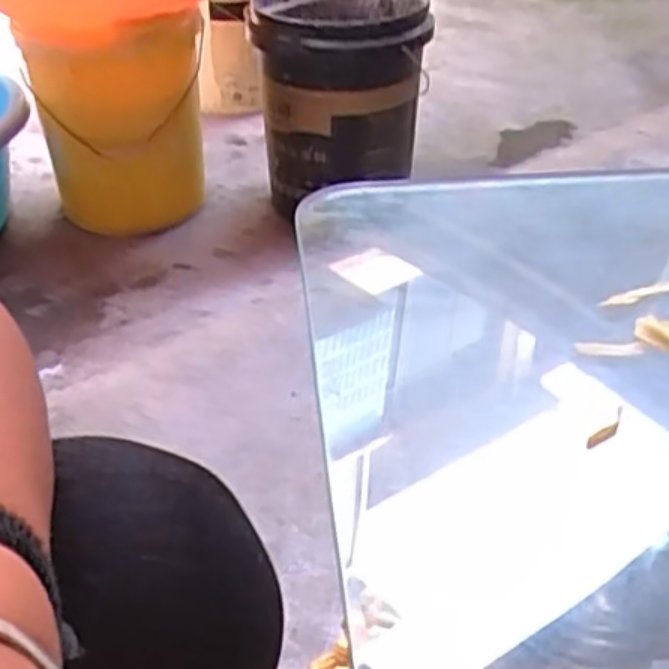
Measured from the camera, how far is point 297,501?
94.3 centimetres

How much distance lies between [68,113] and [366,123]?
1.477 feet

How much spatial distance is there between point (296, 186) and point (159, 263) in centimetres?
26.3

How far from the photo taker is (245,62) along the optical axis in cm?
164.7

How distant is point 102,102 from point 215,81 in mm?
576

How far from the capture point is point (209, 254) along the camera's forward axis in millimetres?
1453

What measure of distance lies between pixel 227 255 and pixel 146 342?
305 millimetres

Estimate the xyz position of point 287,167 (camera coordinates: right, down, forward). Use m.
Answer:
(-0.080, -0.279, 1.472)

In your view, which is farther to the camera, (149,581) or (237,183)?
(237,183)

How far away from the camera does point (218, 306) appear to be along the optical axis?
49.45 inches

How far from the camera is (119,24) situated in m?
1.157

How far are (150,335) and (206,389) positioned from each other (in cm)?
18.2

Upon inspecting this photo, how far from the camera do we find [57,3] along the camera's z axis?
1135mm

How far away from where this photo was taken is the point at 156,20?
3.822ft

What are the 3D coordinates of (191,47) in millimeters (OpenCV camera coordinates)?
(-210, -418, 1290)

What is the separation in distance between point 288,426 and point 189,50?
61.6 centimetres

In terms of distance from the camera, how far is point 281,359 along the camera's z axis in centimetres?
110.0

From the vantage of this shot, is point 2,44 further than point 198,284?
Yes

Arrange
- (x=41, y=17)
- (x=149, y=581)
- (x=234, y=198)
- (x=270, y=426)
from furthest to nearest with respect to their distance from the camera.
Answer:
1. (x=234, y=198)
2. (x=41, y=17)
3. (x=270, y=426)
4. (x=149, y=581)

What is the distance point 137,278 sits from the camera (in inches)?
54.50

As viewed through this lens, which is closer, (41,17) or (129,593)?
(129,593)

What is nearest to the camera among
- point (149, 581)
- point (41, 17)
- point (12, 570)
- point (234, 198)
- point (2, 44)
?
point (12, 570)

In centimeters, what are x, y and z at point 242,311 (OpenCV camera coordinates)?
(-13.0, -3.2, 121.7)
